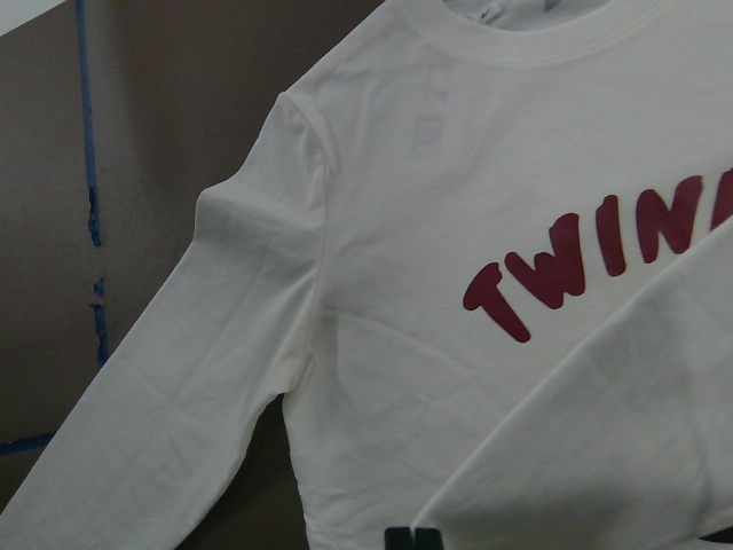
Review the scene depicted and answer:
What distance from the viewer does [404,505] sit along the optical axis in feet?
1.021

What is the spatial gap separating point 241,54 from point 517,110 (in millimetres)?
225

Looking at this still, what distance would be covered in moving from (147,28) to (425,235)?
1.056ft

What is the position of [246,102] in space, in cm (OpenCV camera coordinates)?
(-9.4, -13.2, 41.0)

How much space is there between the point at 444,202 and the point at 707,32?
0.176 metres

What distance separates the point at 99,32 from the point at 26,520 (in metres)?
0.417

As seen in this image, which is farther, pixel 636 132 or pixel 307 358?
pixel 307 358

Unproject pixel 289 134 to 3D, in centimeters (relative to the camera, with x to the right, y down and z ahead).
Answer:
(-5.8, -10.2, 38.9)

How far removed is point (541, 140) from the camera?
324mm

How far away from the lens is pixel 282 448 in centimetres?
34.6

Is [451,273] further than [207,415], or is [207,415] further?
[207,415]

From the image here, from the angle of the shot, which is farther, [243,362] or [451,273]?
[243,362]

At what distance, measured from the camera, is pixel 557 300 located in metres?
0.303

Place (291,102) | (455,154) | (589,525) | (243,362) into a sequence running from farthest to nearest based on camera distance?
(291,102)
(243,362)
(455,154)
(589,525)

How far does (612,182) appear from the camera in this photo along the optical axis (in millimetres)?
305

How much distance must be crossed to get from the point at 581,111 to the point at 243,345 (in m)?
0.266

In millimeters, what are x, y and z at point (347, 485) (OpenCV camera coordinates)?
(-12, 130, 325)

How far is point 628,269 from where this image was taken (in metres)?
0.293

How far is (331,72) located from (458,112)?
103 millimetres

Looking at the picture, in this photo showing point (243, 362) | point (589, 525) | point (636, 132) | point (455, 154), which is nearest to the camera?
point (589, 525)

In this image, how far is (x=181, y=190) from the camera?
0.416 m

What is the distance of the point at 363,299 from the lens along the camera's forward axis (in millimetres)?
345

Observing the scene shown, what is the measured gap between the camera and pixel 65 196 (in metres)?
0.458
